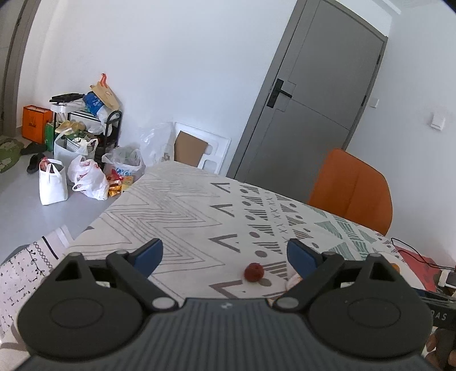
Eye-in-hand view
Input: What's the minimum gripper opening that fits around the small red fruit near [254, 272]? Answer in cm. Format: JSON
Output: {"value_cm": 2.4}
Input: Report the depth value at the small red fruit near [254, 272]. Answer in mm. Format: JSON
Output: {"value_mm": 244}
